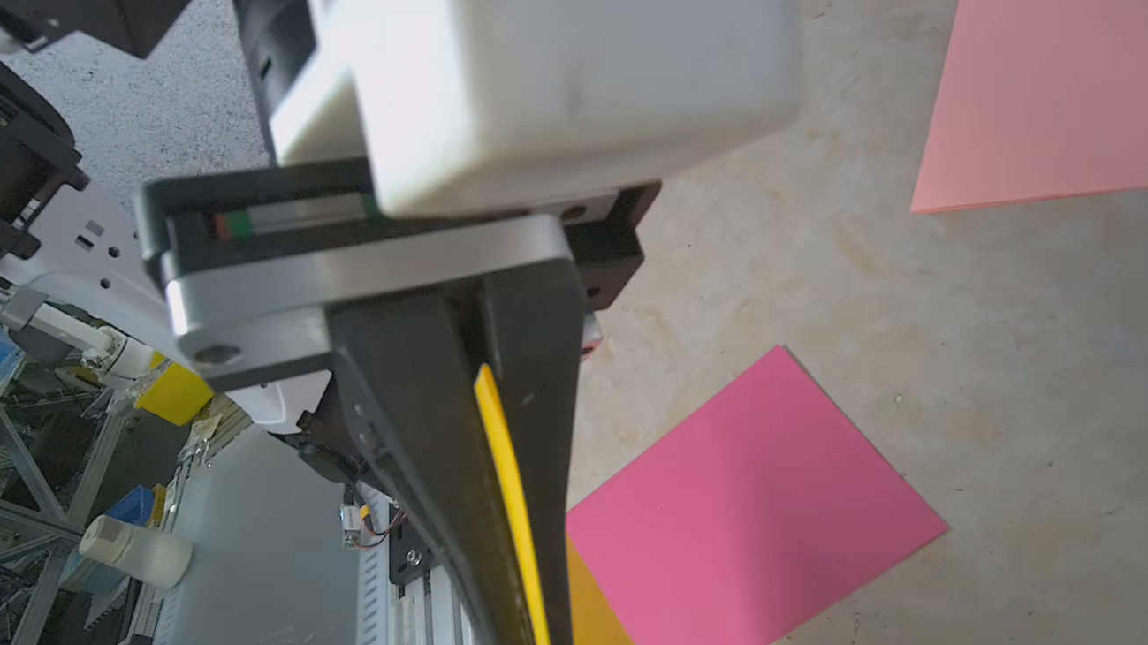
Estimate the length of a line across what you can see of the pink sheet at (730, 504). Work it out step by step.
Real size ≈ 14.0 cm
Edges: (674, 428), (813, 617)
Apparent size = √((813 - 674)² + (617 - 428)²) = 235 px
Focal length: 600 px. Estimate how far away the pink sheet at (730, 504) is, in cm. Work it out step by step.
Distance from the camera = focal length × real size / apparent size = 600 × 14.0 / 235 = 35.7 cm
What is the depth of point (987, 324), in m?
0.327
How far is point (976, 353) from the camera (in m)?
0.324
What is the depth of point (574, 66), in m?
0.039
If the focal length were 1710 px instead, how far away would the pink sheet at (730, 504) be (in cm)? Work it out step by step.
Distance from the camera = focal length × real size / apparent size = 1710 × 14.0 / 235 = 101.9 cm
